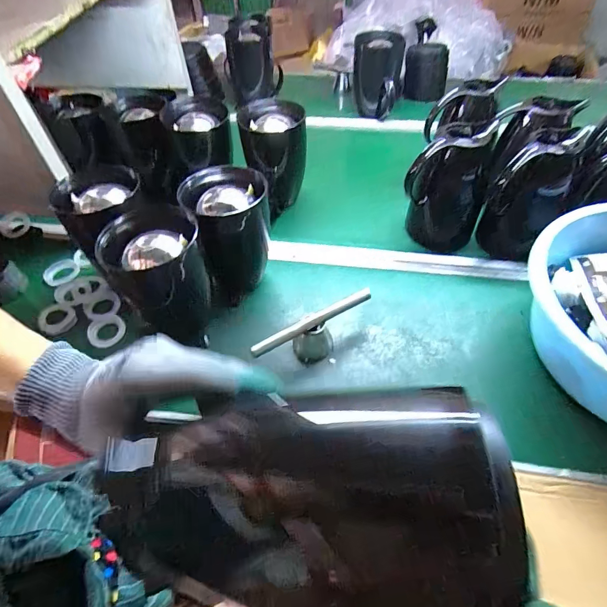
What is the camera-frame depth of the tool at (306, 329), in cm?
56.8
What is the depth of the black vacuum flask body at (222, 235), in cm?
62.9
